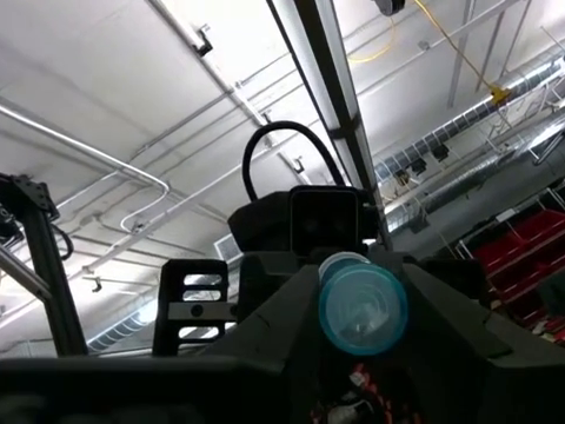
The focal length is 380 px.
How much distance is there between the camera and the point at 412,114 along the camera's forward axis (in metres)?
3.73

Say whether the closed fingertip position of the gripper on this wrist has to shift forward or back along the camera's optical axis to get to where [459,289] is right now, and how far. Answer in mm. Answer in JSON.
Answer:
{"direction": "forward", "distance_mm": 102}

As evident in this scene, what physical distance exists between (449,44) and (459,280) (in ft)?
11.36

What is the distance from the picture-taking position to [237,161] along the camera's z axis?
331.2cm

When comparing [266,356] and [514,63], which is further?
[514,63]

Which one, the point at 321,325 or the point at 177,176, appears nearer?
the point at 321,325

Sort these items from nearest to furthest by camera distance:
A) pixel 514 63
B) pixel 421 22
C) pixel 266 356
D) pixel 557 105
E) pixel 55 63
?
pixel 266 356
pixel 55 63
pixel 421 22
pixel 514 63
pixel 557 105

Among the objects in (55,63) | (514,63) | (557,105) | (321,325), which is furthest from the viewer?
(557,105)

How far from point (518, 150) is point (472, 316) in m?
5.32

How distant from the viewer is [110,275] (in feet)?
12.56

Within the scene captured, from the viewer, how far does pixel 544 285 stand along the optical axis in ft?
10.27

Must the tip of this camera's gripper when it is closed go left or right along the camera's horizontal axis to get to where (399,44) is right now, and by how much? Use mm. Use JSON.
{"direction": "right", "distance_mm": 890}

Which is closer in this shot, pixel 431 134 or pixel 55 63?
pixel 55 63

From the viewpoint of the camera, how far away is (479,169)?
446.2cm

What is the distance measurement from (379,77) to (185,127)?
1608 millimetres

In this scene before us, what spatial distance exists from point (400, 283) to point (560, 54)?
4.75m

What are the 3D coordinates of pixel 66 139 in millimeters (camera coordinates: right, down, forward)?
(-1240, -418, 2316)

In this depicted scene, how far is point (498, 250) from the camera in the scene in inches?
159.12

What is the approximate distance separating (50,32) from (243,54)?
1.00m

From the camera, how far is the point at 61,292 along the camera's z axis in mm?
686

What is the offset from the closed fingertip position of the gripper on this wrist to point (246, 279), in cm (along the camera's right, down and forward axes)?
(-3.9, 1.5, 8.4)

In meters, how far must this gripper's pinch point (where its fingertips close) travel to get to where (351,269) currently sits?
0.01

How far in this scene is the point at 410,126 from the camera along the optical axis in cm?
391.0

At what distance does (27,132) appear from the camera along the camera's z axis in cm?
222.1

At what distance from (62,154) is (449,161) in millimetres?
4020

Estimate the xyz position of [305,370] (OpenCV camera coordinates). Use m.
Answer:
(0.005, 0.031, 0.074)

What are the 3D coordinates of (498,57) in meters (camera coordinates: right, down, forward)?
(2.121, -1.525, 3.536)
